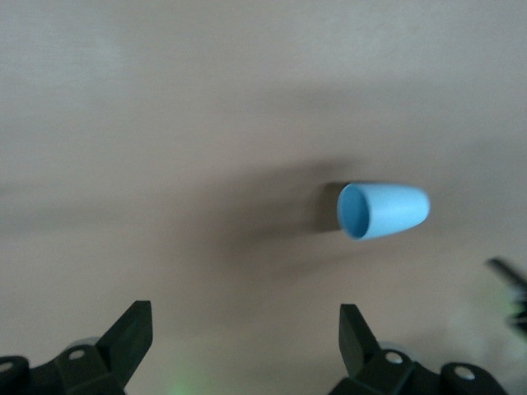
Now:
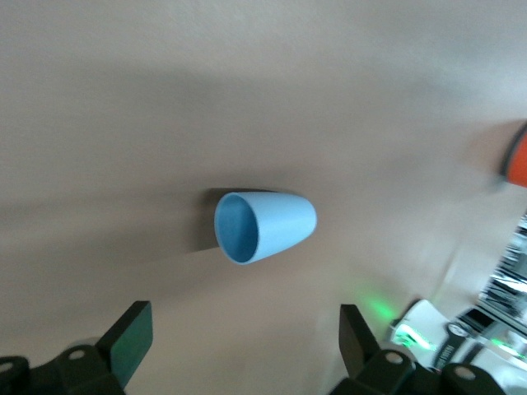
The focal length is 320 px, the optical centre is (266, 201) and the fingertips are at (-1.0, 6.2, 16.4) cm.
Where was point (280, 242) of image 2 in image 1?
[391, 225]
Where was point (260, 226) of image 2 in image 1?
[372, 211]
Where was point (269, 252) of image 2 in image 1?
[381, 233]
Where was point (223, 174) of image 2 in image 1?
[343, 169]
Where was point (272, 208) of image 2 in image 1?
[384, 197]
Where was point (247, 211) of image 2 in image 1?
[365, 200]
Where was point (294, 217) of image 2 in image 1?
[406, 205]
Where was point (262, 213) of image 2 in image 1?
[375, 201]
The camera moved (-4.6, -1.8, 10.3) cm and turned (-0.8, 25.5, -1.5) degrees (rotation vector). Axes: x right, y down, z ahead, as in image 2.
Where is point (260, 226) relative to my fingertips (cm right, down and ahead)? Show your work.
Match in image 1: (372, 211)
Lens distortion: small
Without the rotation = (372, 211) rotated by (0.8, -25.5, 1.5) degrees = (226, 207)
Disparity in x = 226 - 260 = -34 px
Pixels from centre = 226 - 266 = -40 px
Depth = (focal length · move right - pixels from centre · move ahead) / disparity = (320 · (-4.6) - (-40) · 10.3) / (-34) = (-1472 - (-412)) / (-34) = -1060 / (-34) = 31.2 cm
Right of the camera = (x - centre x) · depth / focal length = (260 - 266) · 31.2 / 320 = -0.6 cm
Down from the camera = (y - centre y) · depth / focal length = (226 - 201) · 31.2 / 320 = 2.4 cm
From the fingertips = (right, down, depth) - fingertips = (-0.6, 2.4, 31.2) - (-1.0, 6.2, 16.4) = (0.4, -3.8, 14.8) cm
Is that point where the fingertips would close? no
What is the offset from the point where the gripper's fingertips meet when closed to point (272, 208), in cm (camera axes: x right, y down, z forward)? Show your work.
Match in image 1: (384, 197)
Lens distortion: small
Without the rotation = (384, 197) rotated by (0.8, -25.5, 1.5) degrees = (237, 194)
Disparity in x = 237 - 272 = -35 px
Pixels from centre = 237 - 266 = -29 px
Depth = (focal length · move right - pixels from centre · move ahead) / disparity = (320 · (-4.6) - (-29) · 10.3) / (-35) = (-1472 - (-298.7)) / (-35) = -1173.3 / (-35) = 33.5 cm
Right of the camera = (x - centre x) · depth / focal length = (272 - 266) · 33.5 / 320 = 0.6 cm
Down from the camera = (y - centre y) · depth / focal length = (208 - 201) · 33.5 / 320 = 0.7 cm
From the fingertips = (right, down, depth) - fingertips = (0.6, 0.7, 33.5) - (-1.0, 6.2, 16.4) = (1.6, -5.5, 17.1) cm
Is that point where the fingertips would close? no
